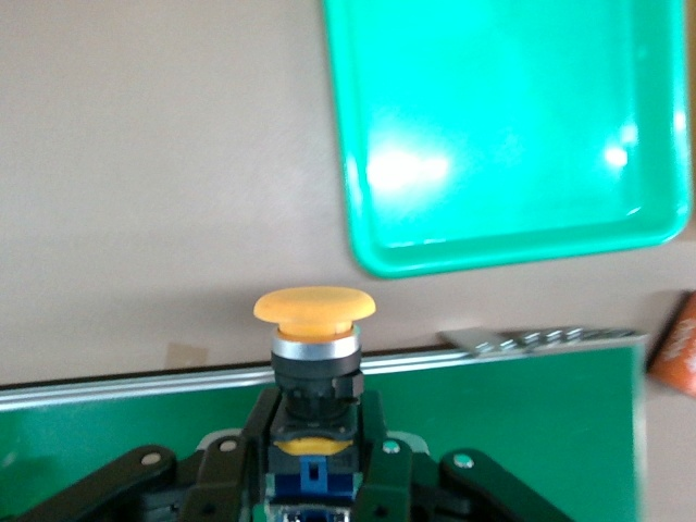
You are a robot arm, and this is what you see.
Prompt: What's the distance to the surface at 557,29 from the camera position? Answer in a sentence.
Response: The depth of the surface at 557,29 is 12.3 inches.

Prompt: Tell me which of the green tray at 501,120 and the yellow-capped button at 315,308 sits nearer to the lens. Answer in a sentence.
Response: Of the green tray at 501,120 and the yellow-capped button at 315,308, nearest the camera position is the yellow-capped button.

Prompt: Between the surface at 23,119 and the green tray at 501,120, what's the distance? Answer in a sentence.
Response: The green tray at 501,120 lies at a distance from the surface at 23,119 of about 13.4 inches.

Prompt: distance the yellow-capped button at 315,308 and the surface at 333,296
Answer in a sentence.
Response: A straight line from the yellow-capped button at 315,308 to the surface at 333,296 would be 0.6 inches long.

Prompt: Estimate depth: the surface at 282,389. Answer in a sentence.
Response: The depth of the surface at 282,389 is 5.4 inches.

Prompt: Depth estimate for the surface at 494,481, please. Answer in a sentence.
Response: From the lens, the surface at 494,481 is about 4.0 inches away.

